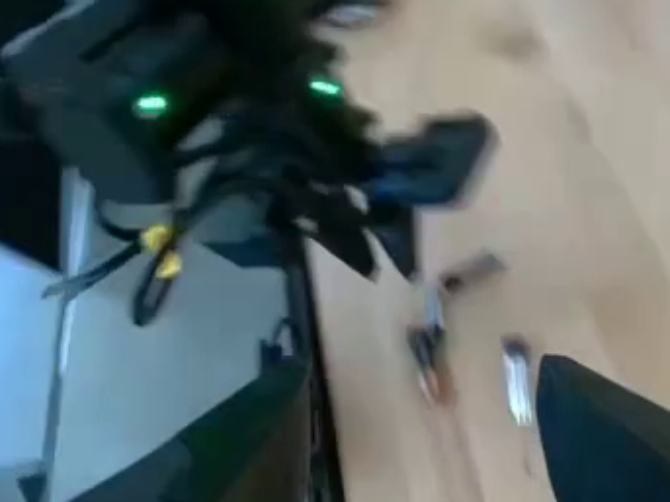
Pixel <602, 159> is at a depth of 0.398 m.
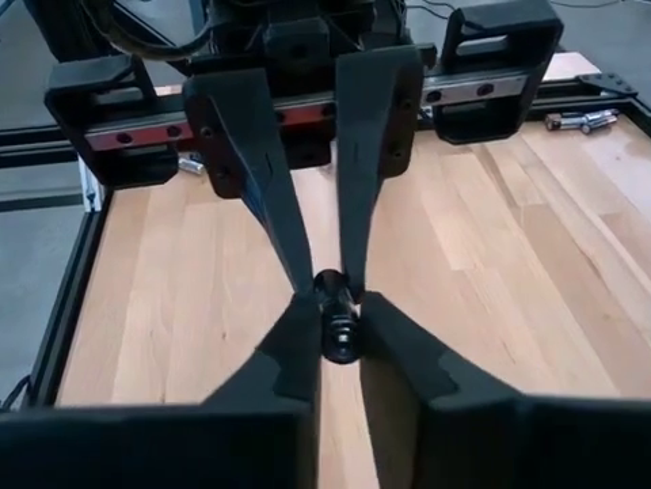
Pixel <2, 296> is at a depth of 1.443 m.
